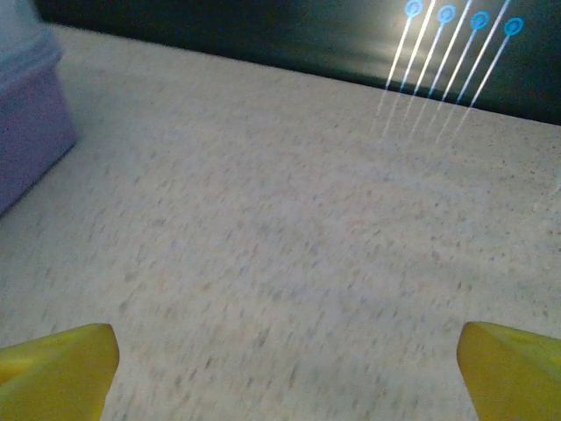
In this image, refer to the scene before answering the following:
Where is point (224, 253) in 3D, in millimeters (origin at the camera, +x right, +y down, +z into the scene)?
(-35, 24, 211)

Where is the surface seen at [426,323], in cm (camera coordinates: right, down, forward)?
(8.2, 6.2, 19.3)

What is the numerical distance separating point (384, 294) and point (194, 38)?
0.405 m

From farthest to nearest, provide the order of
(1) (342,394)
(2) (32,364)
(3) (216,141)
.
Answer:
(3) (216,141), (1) (342,394), (2) (32,364)

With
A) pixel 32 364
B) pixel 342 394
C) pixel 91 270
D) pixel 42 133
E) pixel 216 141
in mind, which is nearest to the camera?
pixel 32 364

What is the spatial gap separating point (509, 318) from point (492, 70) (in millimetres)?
334

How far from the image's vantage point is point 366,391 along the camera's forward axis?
163mm

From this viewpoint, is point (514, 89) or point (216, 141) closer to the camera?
point (216, 141)

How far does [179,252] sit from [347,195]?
132 millimetres

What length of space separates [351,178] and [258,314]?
14.5cm

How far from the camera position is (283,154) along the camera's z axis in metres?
0.294

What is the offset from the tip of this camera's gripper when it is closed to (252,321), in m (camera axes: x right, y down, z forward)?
(-0.017, 0.022, 0.088)

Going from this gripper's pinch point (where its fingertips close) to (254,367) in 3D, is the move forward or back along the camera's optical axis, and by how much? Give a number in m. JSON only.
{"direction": "forward", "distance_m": 0.071}

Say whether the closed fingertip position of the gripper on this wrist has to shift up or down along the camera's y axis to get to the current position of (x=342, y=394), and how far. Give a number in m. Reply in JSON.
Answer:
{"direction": "down", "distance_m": 0.050}

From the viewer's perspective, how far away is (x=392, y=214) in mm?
256

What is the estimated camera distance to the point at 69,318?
0.169 m

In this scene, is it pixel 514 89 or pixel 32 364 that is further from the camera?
pixel 514 89

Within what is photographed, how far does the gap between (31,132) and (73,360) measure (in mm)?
203

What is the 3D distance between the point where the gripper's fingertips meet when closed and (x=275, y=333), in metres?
0.089

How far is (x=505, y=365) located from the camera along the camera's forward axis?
75 mm

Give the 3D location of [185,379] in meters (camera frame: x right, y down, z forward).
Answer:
(-0.044, 0.076, 0.156)

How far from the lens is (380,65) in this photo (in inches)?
16.75

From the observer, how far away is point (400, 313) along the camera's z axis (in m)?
0.195

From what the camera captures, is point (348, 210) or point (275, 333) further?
point (348, 210)

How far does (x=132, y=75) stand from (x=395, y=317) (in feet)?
1.140

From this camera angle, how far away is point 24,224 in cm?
20.7

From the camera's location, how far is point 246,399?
0.504ft
